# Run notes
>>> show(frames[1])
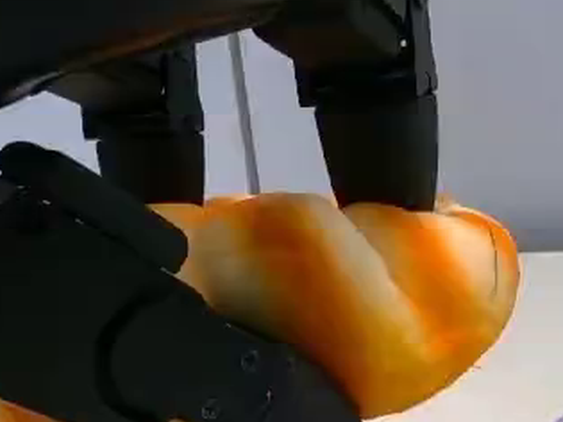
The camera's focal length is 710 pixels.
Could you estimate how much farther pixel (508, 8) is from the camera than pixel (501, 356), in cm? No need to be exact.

Relative to pixel (501, 356), pixel (508, 8) is further back by 9 centimetres.

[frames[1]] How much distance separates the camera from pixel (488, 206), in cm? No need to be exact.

The distance between the lens and pixel (488, 206) is 45 centimetres.

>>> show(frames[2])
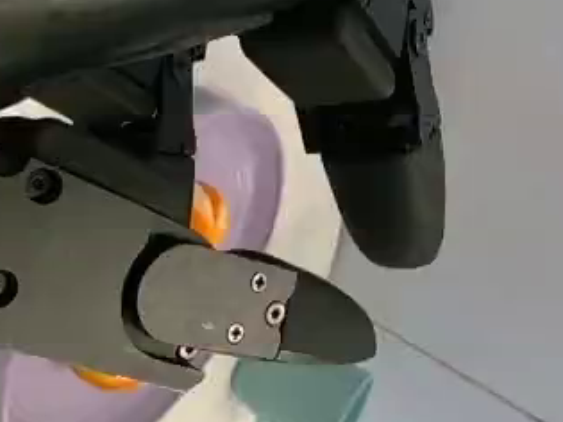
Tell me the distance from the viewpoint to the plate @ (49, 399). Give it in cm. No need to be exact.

Measured from the camera, the plate @ (49, 399) is 35 centimetres away.

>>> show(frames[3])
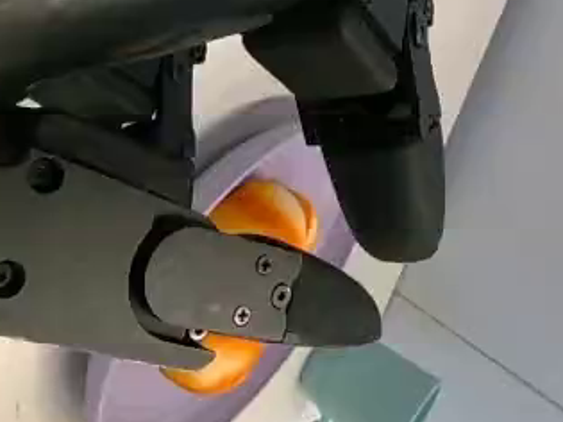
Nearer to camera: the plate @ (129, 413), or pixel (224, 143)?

When the plate @ (129, 413) and pixel (224, 143) are compared by distance to the camera, the closer is pixel (224, 143).

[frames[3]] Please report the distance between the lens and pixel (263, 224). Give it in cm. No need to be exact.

Pixel (263, 224) has a depth from the camera of 32 centimetres.

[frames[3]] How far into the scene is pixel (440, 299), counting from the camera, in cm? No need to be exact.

Pixel (440, 299) appears at a camera distance of 67 centimetres.

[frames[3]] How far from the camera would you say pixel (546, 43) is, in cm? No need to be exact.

The distance from the camera to pixel (546, 43) comes out to 54 centimetres.

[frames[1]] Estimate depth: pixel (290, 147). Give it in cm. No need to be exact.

In camera coordinates, pixel (290, 147) has a depth of 47 centimetres.

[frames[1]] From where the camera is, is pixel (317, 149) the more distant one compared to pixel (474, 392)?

yes

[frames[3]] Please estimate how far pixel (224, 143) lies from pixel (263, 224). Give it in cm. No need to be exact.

As the crow flies, pixel (224, 143) to pixel (263, 224) is 4 centimetres.

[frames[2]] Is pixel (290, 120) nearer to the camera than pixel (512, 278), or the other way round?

Comparing pixel (512, 278) and pixel (290, 120), the smaller distance from the camera belongs to pixel (290, 120).

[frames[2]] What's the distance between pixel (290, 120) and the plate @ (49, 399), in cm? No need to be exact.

The distance from pixel (290, 120) to the plate @ (49, 399) is 22 centimetres.

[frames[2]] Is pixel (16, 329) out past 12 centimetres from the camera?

no

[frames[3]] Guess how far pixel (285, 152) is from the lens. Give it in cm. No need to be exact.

Seen from the camera, pixel (285, 152) lies at a depth of 34 centimetres.

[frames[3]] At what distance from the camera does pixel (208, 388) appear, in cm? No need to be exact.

Seen from the camera, pixel (208, 388) lies at a depth of 32 centimetres.

